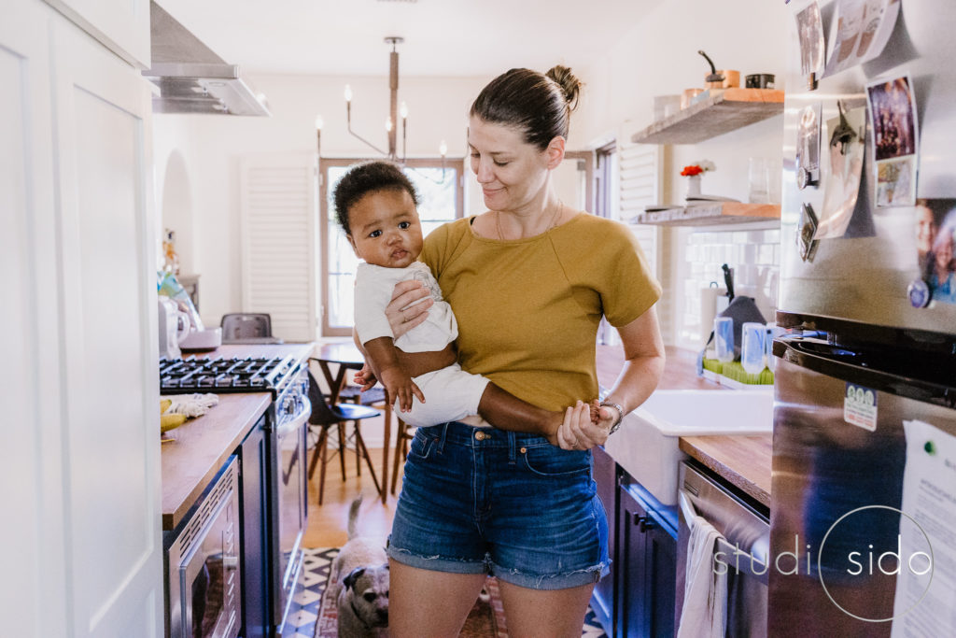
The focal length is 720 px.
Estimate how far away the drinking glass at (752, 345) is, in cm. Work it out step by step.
Opposite edges: (753, 322), (753, 374)
True span ≈ 18.0 cm
Span in pixels = 374 - 322 = 52 px
Depth = focal length * true span / span in pixels = 720 * 18.0 / 52 = 249.2 cm
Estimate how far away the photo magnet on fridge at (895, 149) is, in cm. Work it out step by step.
Opposite edges: (891, 78), (900, 207)
True span ≈ 14.4 cm
Span in pixels = sqrt((900 - 891)^2 + (207 - 78)^2) = 129 px
Depth = focal length * true span / span in pixels = 720 * 14.4 / 129 = 80.4 cm
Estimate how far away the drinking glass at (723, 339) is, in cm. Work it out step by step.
Opposite edges: (723, 316), (724, 362)
True span ≈ 17.5 cm
Span in pixels = sqrt((724 - 723)^2 + (362 - 316)^2) = 46 px
Depth = focal length * true span / span in pixels = 720 * 17.5 / 46 = 273.9 cm
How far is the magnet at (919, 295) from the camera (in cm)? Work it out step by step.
Opposite edges: (919, 279), (919, 308)
True span ≈ 3.2 cm
Span in pixels = 308 - 279 = 29 px
Depth = focal length * true span / span in pixels = 720 * 3.2 / 29 = 79.4 cm
